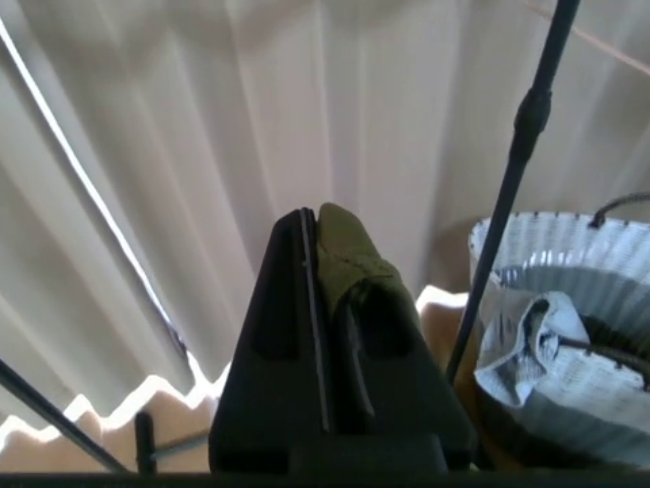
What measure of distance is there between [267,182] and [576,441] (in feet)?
2.394

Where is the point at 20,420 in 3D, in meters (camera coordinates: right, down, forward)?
(-0.758, 0.442, 1.021)

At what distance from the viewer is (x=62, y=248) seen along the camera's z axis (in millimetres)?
703

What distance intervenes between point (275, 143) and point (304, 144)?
49 millimetres

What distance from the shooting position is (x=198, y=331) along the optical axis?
3.221 ft

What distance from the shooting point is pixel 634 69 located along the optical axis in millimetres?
793

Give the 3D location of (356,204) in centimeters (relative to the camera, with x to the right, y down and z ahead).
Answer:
(5.6, -7.7, 84.8)

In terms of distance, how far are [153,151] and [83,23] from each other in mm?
192

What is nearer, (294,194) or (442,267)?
(294,194)

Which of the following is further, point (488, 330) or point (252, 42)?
point (488, 330)

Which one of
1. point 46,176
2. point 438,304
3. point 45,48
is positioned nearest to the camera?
point 45,48

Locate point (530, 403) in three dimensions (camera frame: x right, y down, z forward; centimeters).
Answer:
(36.5, 28.6, 83.2)

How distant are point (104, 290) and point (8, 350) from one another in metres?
0.260

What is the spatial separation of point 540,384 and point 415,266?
14.44 inches

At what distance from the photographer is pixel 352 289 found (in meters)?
0.149

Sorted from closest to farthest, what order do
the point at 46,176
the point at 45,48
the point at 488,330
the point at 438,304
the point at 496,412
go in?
the point at 45,48
the point at 46,176
the point at 488,330
the point at 496,412
the point at 438,304

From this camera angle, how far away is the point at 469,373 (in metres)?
1.092

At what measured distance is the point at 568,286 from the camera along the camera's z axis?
0.985m

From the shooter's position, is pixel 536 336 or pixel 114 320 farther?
pixel 114 320

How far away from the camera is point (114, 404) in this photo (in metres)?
1.103

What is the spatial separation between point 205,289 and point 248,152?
335mm

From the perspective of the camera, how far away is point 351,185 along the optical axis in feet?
2.650

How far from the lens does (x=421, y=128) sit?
0.766m
